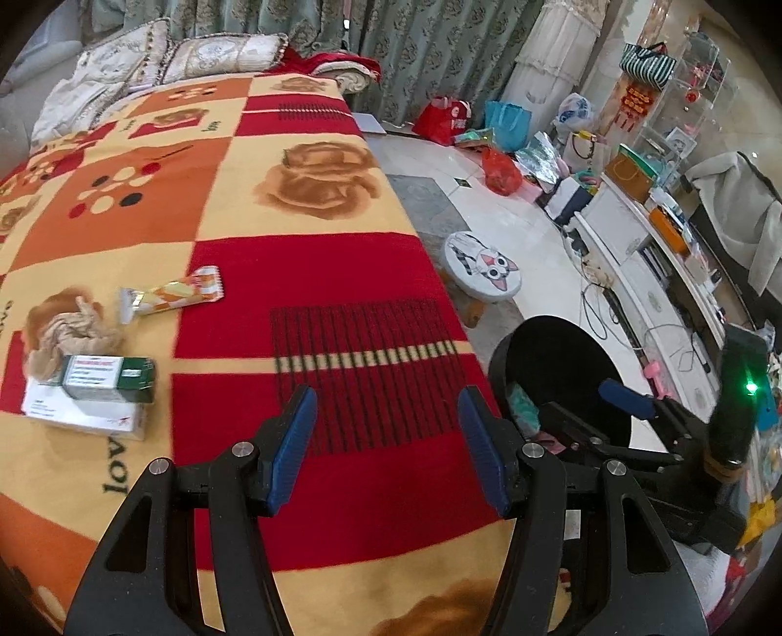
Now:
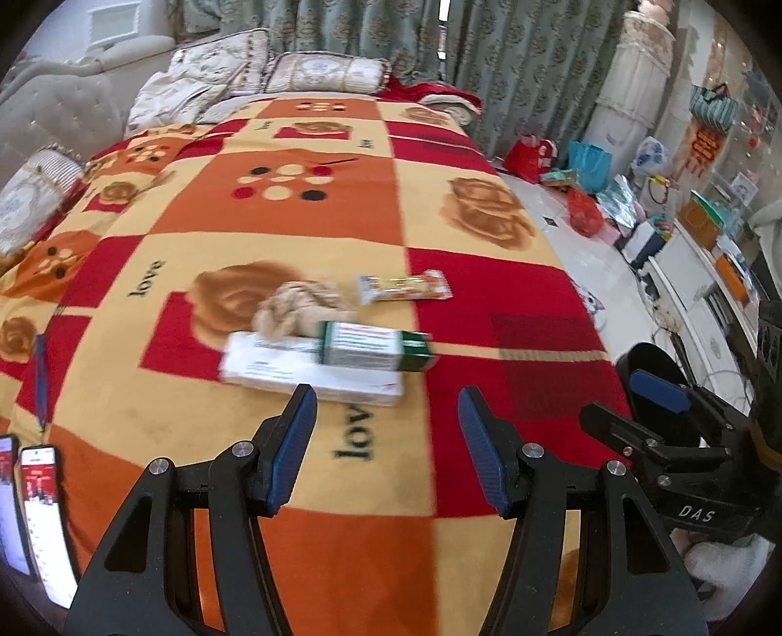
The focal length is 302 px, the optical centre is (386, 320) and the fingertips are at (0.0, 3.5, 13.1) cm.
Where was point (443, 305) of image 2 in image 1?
[213, 309]
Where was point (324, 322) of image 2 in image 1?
[69, 356]
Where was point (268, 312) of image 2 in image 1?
[42, 350]
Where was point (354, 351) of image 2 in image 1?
[81, 387]
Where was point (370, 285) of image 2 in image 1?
[133, 300]
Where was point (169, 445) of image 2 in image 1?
out of view
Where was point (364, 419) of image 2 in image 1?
[120, 453]
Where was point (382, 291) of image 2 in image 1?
[141, 306]
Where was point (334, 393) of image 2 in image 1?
[87, 428]
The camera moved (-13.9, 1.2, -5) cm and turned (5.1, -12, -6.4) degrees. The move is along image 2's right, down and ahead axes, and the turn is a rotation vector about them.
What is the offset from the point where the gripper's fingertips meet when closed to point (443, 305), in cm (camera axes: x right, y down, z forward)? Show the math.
Same point in image 1: (213, 309)
Lens distortion: too large to triangulate
Estimated depth ≈ 27.8 cm
Right of the camera = (x - centre x) × depth / focal length = (443 - 386) × 27.8 / 302 = 5.2 cm
Down from the camera = (y - centre y) × depth / focal length = (305 - 320) × 27.8 / 302 = -1.4 cm
From the fingertips = (right, down, depth) - fingertips = (5.2, -1.4, 27.8) - (0.0, 3.5, 13.1) = (5.2, -4.9, 14.7) cm
Is that point where the fingertips would close? no
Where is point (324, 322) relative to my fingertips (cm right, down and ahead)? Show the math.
Same point in image 1: (69, 356)
Lens distortion: too large to triangulate
Estimated depth ≈ 19.8 cm
Right of the camera = (x - centre x) × depth / focal length = (324 - 386) × 19.8 / 302 = -4.1 cm
Down from the camera = (y - centre y) × depth / focal length = (322 - 320) × 19.8 / 302 = 0.1 cm
From the fingertips = (right, down, depth) - fingertips = (-4.1, 0.1, 19.8) - (0.0, 3.5, 13.1) = (-4.1, -3.4, 6.7) cm
Is that point where the fingertips would close? no
